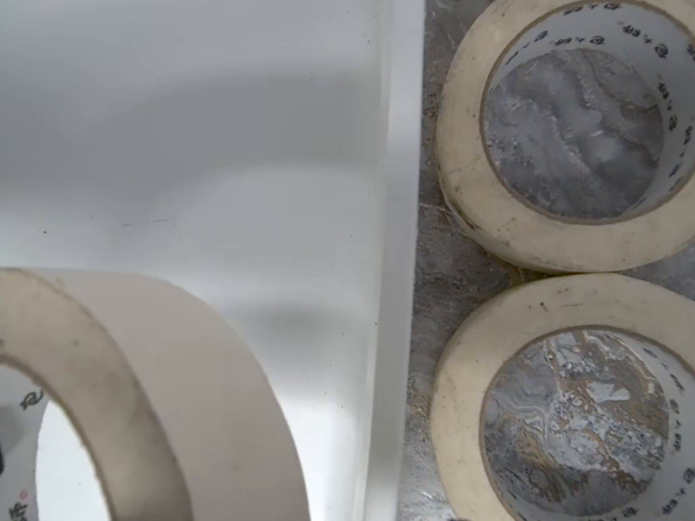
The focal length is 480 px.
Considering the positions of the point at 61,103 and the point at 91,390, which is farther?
the point at 61,103

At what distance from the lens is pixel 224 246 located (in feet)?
0.805

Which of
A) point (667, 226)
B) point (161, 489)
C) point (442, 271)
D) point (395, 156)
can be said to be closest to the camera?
point (161, 489)

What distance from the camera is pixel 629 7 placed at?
0.202 metres

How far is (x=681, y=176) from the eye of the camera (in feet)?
0.645

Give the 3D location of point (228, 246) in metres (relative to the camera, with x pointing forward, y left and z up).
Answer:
(0.245, 0.064, 0.007)

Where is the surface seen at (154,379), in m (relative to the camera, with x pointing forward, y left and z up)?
(0.077, 0.033, -0.019)

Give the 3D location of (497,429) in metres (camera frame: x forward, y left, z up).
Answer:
(0.229, -0.067, -0.073)

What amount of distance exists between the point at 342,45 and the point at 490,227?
0.381ft

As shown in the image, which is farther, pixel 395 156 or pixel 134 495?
pixel 395 156

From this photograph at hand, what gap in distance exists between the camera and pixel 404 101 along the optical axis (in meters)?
0.151

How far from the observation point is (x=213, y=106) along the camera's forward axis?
25.4cm

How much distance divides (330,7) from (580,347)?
194mm

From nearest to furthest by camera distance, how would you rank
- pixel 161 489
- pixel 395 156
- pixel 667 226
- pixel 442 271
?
1. pixel 161 489
2. pixel 395 156
3. pixel 667 226
4. pixel 442 271

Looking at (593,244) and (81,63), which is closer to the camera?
(593,244)

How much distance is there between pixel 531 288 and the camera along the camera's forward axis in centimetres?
19.9

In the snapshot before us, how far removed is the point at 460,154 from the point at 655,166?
91 millimetres

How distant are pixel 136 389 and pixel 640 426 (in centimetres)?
22.4

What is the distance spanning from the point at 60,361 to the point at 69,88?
0.801 feet

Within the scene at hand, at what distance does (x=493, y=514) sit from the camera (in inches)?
7.60

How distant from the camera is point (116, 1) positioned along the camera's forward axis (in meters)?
0.268

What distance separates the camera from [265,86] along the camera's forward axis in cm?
25.1

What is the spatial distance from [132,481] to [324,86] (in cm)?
20.9
